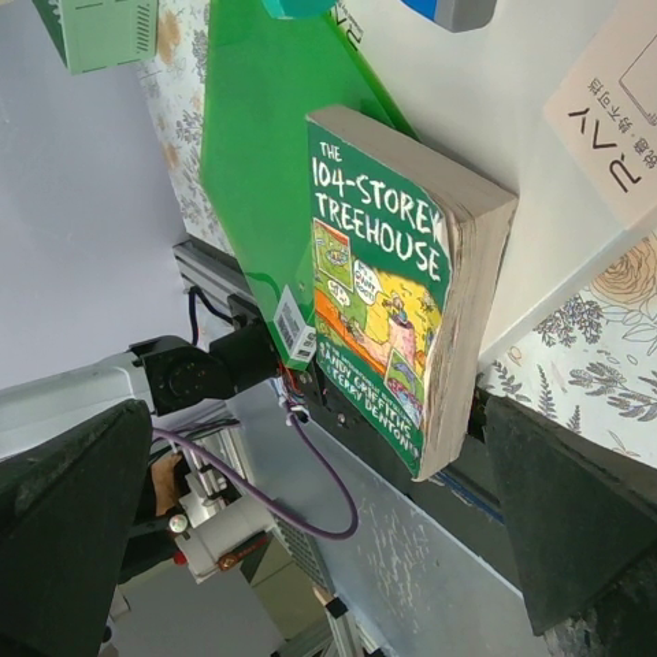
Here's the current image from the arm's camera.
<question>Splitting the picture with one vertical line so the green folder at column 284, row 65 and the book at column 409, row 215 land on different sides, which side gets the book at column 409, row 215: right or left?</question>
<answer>Right</answer>
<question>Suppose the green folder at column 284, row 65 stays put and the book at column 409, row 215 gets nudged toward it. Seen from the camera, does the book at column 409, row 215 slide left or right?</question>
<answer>Left</answer>
